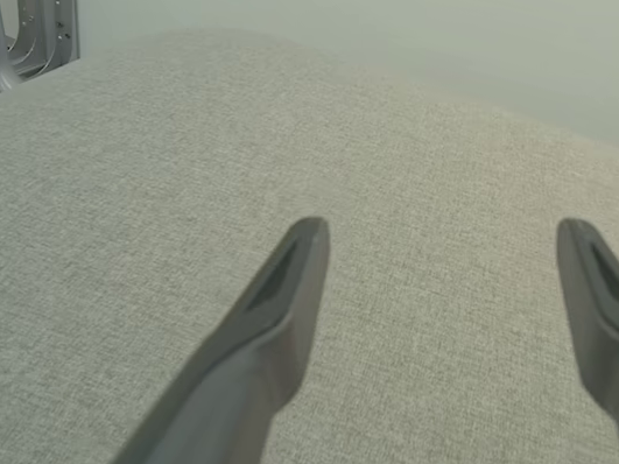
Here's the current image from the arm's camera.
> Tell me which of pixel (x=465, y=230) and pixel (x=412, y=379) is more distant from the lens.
pixel (x=465, y=230)
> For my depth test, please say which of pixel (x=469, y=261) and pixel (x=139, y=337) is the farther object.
pixel (x=469, y=261)
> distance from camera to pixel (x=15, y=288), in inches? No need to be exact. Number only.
10
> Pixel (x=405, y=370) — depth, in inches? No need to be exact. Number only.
9
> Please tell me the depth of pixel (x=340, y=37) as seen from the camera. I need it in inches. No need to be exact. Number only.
29
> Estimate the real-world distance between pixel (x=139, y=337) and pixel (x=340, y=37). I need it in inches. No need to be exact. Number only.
23
